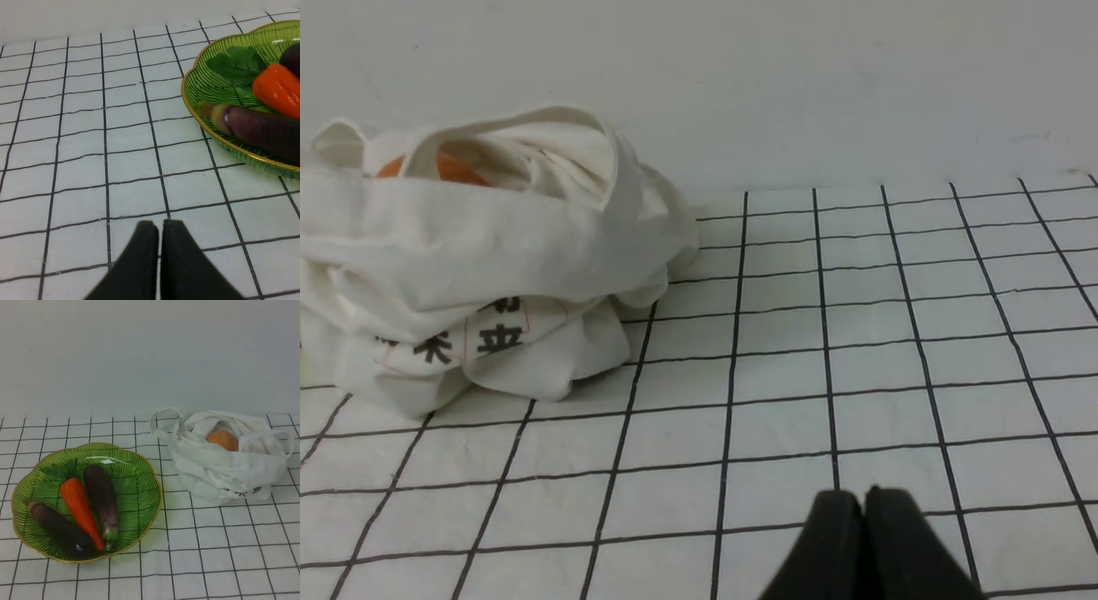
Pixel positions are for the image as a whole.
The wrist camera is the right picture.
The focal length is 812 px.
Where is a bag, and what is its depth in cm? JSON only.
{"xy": [460, 262], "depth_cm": 32.2}
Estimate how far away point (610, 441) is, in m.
0.365
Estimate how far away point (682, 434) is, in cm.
36.8
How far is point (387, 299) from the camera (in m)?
0.324
